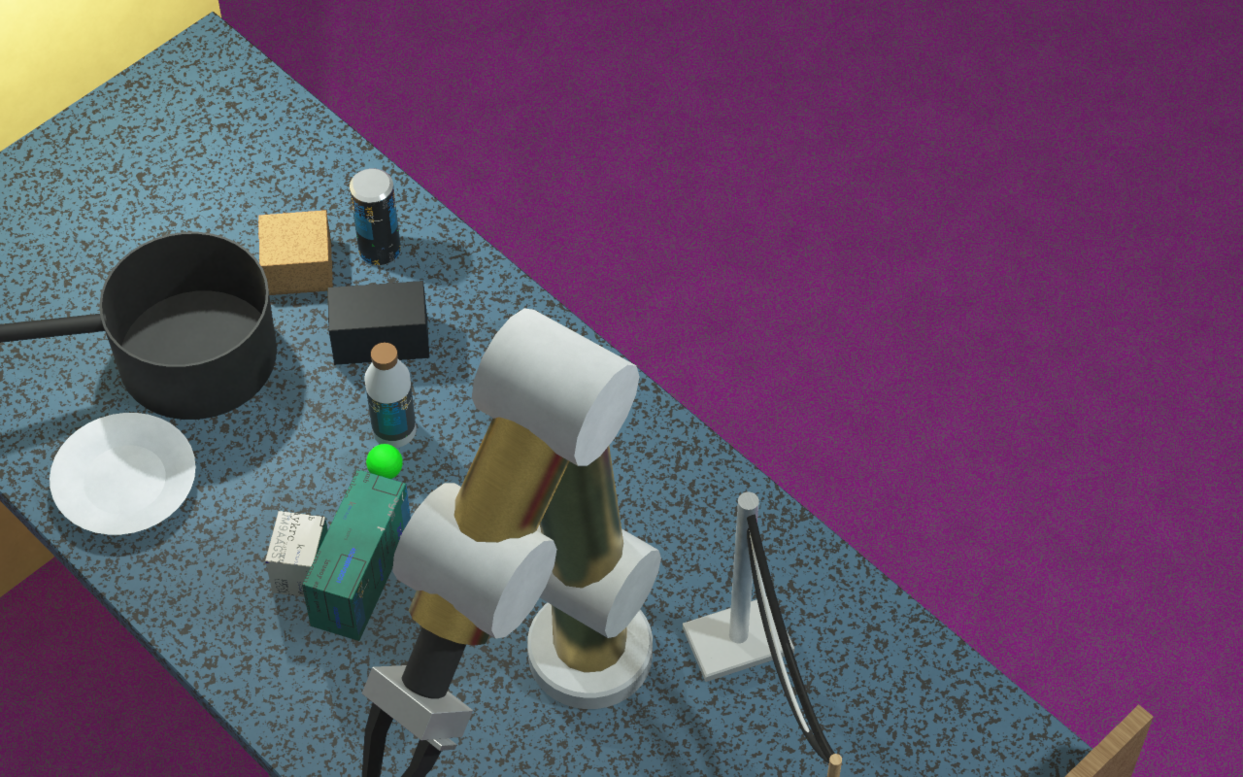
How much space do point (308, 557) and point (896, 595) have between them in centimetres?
67.2

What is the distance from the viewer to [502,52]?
15.026 ft

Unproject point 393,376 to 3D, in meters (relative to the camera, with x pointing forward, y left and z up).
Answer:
(2.936, 0.263, 0.014)

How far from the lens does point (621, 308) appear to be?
425.5 cm

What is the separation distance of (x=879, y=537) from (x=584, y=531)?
1518 mm

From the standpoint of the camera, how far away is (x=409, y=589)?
2927 millimetres

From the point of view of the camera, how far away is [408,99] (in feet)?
14.821

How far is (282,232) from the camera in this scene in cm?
314.4

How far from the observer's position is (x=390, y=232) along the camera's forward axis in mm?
3146

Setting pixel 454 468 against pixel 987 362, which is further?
pixel 987 362

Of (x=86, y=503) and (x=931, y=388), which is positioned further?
(x=931, y=388)

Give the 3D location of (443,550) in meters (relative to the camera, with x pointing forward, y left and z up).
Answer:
(2.386, 0.167, -0.152)

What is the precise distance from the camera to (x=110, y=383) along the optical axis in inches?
121.70

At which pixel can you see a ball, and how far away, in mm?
(385, 461), 2979 mm

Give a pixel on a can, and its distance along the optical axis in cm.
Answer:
(375, 217), 310.7 cm

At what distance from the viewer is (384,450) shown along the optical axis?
2984 millimetres

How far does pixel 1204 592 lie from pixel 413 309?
1.508 metres

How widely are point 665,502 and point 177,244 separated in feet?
2.210
